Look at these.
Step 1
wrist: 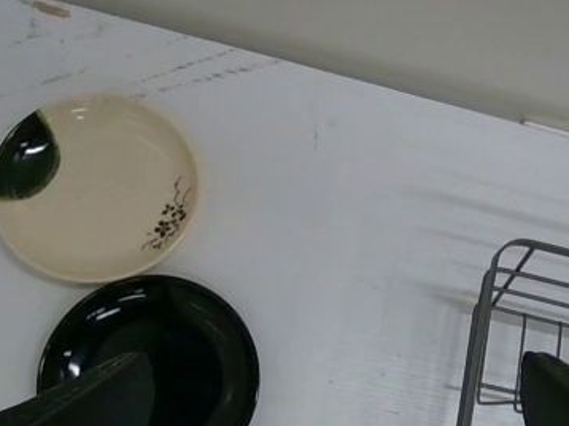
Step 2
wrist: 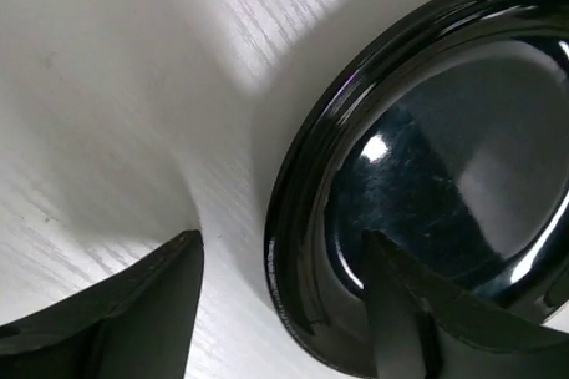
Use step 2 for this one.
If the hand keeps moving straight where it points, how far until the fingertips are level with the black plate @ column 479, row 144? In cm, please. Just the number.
2.7
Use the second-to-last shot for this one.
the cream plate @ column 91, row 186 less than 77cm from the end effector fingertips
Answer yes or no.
Yes.
